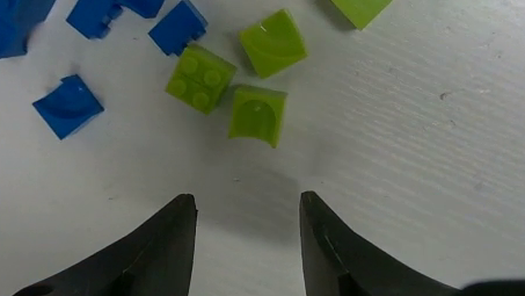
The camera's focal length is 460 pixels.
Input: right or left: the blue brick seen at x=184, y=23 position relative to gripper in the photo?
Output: left
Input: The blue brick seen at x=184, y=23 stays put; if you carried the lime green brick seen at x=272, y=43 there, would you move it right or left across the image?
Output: left
